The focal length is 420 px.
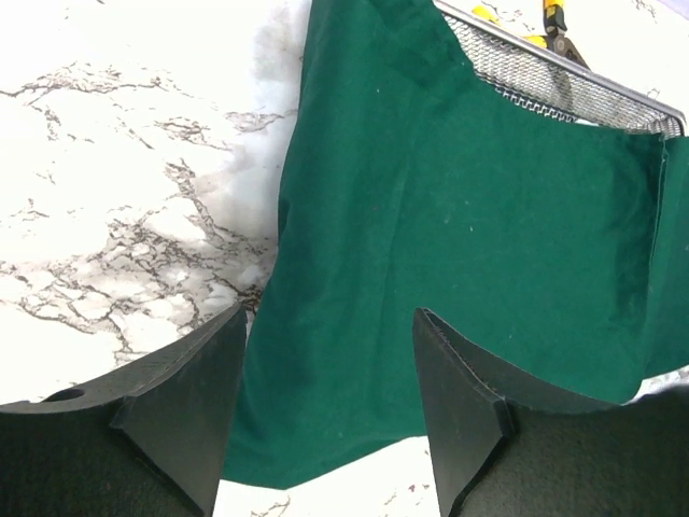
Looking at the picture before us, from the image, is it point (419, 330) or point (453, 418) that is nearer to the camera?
point (453, 418)

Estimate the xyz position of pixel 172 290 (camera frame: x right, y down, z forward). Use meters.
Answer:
(-0.108, 0.016, 0.259)

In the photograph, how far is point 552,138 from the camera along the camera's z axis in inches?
14.51

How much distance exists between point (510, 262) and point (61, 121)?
0.319 m

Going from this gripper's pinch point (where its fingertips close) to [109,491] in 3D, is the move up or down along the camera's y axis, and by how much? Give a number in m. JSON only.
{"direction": "down", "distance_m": 0.017}

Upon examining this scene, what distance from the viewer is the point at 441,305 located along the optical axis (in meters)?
0.307

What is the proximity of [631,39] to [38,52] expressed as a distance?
0.514 m

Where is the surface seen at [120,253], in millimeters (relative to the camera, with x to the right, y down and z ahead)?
(-132, -6, 243)

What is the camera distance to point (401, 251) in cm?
28.9

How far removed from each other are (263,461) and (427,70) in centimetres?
25.9

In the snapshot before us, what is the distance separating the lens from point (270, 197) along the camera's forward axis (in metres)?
0.279

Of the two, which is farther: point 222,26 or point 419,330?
point 222,26

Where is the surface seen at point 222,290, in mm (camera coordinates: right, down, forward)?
(-82, 17, 273)

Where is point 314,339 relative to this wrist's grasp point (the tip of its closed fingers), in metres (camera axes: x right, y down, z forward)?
(-0.011, 0.023, 0.082)

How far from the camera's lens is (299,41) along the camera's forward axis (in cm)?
27.3

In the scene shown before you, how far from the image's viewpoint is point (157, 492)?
0.080 meters

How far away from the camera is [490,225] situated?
1.100ft

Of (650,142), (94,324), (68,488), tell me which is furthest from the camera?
(650,142)

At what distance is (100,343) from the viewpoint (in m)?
0.245

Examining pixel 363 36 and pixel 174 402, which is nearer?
pixel 174 402

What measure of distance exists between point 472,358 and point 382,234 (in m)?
0.167

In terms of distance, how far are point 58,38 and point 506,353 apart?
353 millimetres

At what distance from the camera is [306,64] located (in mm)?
249

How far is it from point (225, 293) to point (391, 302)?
0.358ft

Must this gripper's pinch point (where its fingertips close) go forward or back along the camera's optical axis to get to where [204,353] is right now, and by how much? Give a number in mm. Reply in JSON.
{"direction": "back", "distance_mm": 44}

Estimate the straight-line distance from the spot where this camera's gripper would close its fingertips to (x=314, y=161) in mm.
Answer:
100

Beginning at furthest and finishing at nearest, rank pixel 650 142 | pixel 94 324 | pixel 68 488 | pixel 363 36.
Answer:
pixel 650 142
pixel 94 324
pixel 363 36
pixel 68 488
